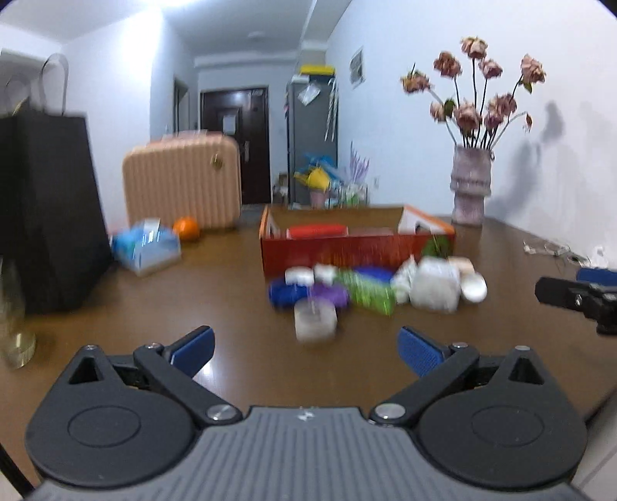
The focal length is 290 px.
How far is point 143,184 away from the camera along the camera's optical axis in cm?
60.4

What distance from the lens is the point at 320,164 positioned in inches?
108.45

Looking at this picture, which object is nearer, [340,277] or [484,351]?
[484,351]

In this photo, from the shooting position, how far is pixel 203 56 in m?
3.637

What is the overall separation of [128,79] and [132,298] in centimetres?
294.2

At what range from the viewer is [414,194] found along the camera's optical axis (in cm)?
154.8

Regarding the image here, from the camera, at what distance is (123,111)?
2.180 m

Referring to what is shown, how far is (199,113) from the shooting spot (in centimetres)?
422.5

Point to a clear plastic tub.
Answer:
[316,320]

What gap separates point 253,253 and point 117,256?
0.288 meters

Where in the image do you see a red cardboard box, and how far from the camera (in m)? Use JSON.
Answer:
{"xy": [347, 251], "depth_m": 0.429}

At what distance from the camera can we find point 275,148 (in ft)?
15.277

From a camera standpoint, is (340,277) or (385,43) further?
(385,43)

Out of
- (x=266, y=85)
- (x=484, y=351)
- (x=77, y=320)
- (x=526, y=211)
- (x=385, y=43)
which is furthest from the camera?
(x=266, y=85)

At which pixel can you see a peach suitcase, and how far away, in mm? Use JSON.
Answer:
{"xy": [182, 185], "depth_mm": 628}

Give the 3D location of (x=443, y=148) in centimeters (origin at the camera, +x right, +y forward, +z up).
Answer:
(65.2, 119.3, 52.1)

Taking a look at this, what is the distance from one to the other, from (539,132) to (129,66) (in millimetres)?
3275

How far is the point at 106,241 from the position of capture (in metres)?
0.496

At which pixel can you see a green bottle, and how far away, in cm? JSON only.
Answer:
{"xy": [366, 290], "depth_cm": 34.9}

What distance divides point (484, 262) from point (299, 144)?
2.893 metres

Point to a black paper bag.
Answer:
[46, 208]

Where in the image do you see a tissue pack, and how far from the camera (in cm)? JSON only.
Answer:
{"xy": [147, 247], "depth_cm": 46.3}

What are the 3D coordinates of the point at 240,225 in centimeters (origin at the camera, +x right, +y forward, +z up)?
(-17.9, 75.6, 8.5)
